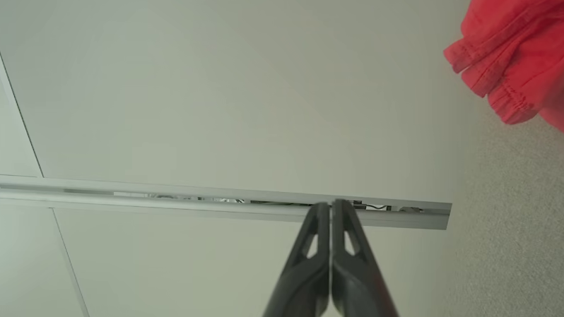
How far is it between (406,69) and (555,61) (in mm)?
500

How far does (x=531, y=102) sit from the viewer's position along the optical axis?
20.5cm

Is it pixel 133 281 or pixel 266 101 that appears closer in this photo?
pixel 266 101

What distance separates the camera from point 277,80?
0.721 metres

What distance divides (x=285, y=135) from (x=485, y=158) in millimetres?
462

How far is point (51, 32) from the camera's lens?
29.99 inches

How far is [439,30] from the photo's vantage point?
62.7cm

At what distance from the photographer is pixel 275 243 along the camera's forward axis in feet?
2.751

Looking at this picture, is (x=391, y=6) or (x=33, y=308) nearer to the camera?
(x=391, y=6)

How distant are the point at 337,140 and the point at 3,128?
740 mm

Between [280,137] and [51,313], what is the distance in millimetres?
849

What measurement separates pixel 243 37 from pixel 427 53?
356 millimetres

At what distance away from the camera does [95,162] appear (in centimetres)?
85.0

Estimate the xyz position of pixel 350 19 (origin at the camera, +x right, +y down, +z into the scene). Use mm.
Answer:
(128, -260, 654)

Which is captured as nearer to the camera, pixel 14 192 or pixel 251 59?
pixel 251 59

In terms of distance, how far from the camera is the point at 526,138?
0.268 m

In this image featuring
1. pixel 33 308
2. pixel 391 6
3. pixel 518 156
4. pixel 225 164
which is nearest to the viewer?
pixel 518 156

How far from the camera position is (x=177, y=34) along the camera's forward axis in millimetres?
721

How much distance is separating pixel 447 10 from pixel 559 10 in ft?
1.612

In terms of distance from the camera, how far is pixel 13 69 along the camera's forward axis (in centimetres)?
80.5

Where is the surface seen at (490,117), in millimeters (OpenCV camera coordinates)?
(225, -45, 354)

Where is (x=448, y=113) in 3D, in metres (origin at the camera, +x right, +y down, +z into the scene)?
(0.336, -0.093, 0.674)

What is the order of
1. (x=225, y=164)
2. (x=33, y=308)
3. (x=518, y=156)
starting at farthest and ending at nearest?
(x=33, y=308) → (x=225, y=164) → (x=518, y=156)
